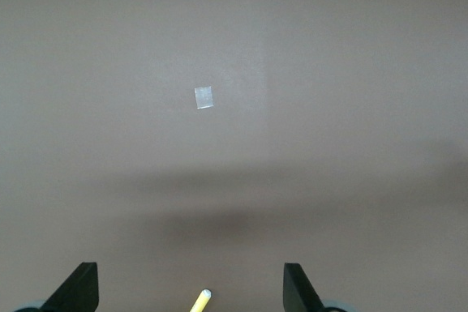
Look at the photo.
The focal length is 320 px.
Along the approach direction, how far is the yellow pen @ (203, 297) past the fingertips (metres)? about 0.298 metres
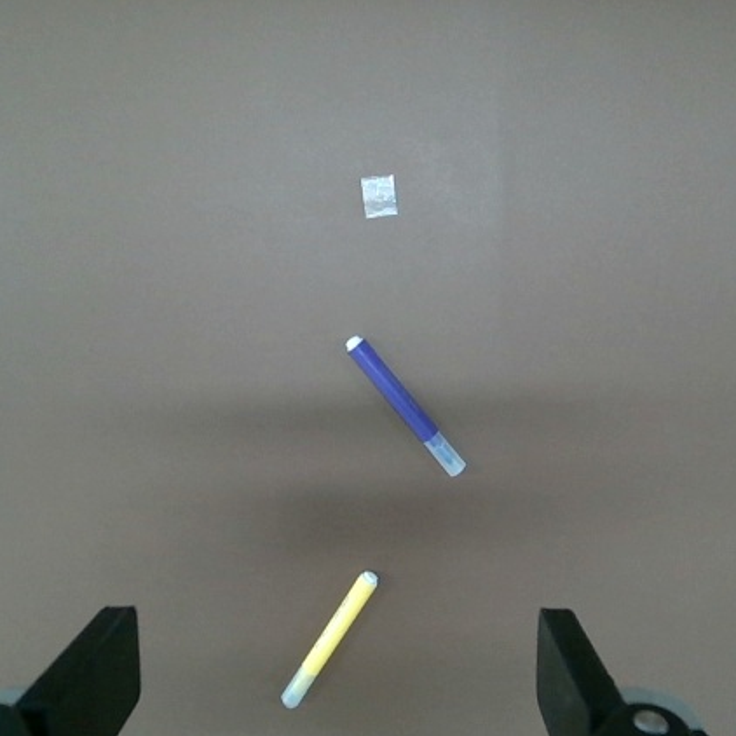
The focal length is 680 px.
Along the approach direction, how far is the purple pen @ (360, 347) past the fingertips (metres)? about 0.353 metres
